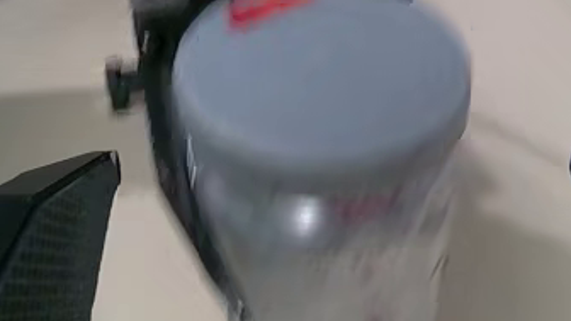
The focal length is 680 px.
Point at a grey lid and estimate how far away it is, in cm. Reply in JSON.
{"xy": [332, 94], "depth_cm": 9.9}
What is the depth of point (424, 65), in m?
0.104
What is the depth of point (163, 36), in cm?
16.6
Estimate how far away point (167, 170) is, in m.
0.144
